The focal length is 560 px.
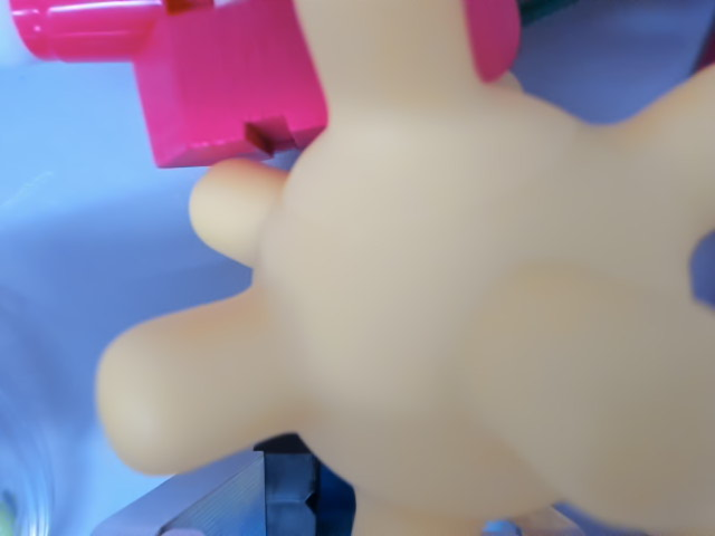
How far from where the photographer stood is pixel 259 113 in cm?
7.9

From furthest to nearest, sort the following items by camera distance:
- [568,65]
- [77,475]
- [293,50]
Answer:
1. [77,475]
2. [568,65]
3. [293,50]

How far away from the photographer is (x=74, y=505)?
124mm

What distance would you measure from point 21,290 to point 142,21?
0.197 ft

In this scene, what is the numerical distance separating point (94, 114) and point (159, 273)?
3.1cm

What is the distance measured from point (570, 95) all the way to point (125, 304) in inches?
3.64

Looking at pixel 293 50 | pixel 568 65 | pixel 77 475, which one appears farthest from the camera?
pixel 77 475

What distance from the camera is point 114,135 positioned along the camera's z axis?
0.10 meters

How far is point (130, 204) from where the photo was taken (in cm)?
10.6

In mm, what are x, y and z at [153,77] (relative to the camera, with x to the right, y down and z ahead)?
(-30, -27, 80)

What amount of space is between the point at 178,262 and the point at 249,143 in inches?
1.49

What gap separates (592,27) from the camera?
0.320 feet

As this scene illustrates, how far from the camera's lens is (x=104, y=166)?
104mm

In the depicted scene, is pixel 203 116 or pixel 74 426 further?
pixel 74 426

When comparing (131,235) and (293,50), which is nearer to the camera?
(293,50)

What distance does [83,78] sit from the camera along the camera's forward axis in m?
0.10

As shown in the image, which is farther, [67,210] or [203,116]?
[67,210]

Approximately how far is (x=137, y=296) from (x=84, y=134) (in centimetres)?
3.1

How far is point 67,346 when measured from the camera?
0.375ft

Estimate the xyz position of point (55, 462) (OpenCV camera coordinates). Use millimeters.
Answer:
(-65, 40, 118)

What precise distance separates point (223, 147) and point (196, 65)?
0.038 ft

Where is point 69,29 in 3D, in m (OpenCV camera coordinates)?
(-0.044, -0.035, 0.084)

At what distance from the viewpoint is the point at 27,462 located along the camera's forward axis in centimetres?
11.3
